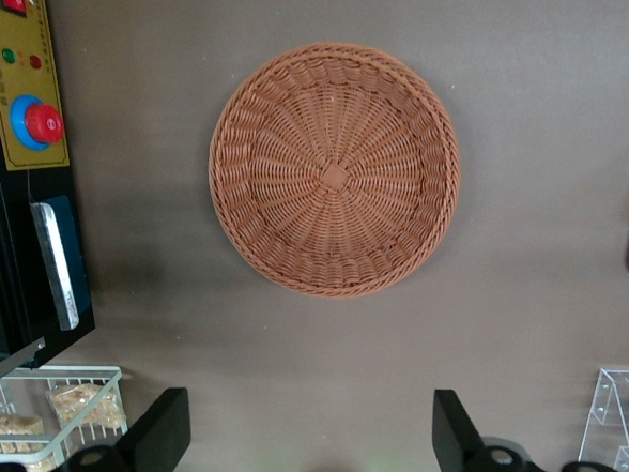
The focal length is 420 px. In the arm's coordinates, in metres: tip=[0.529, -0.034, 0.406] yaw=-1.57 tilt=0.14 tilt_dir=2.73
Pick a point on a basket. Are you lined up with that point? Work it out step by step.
Basket: at (334, 152)
Spot straight below the gripper: (351, 214)
Offset right in the picture ≈ -0.021 m
Offset up in the picture ≈ 0.078 m
Picture right, in the arm's axes = (cos(yaw), sin(yaw)) = (cos(-1.57), sin(-1.57)) = (0.001, -1.000)
Picture up, in the arm's axes = (-sin(yaw), cos(yaw)) = (1.000, 0.001)
Move = offset right * picture right + offset up * picture up = -0.021 * (0.001, -1.000) + 0.078 * (1.000, 0.001) = (0.078, 0.021) m
Goal = tip + move = (0.529, -0.034) + (0.078, 0.021) = (0.607, -0.013) m
Length of the move = sqrt(0.078^2 + 0.021^2) = 0.081 m
Lined up (within 0.02 m)? 0.081 >= 0.02, so no
